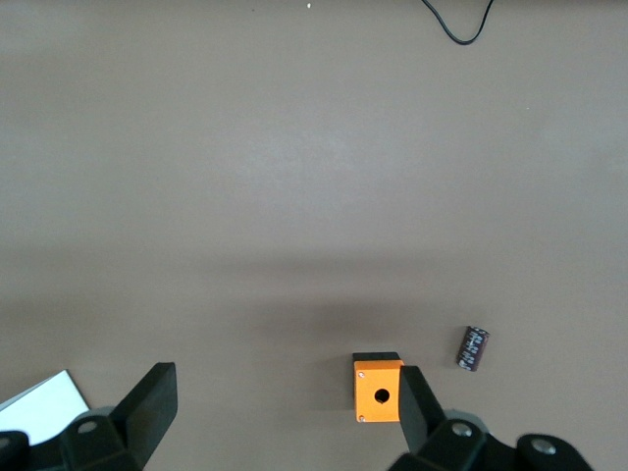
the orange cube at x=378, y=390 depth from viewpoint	54.0 cm.
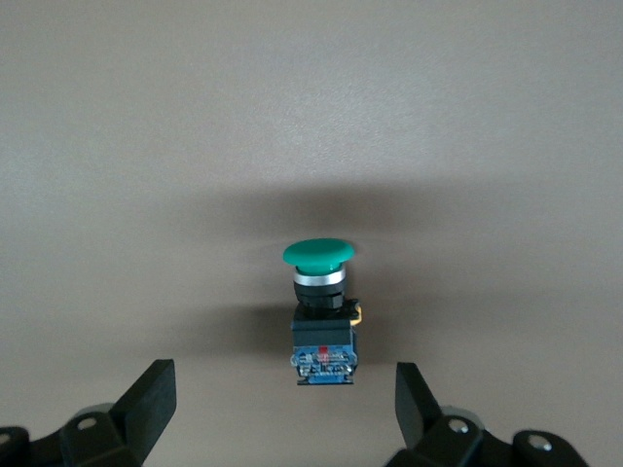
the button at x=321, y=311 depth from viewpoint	20.5 cm.
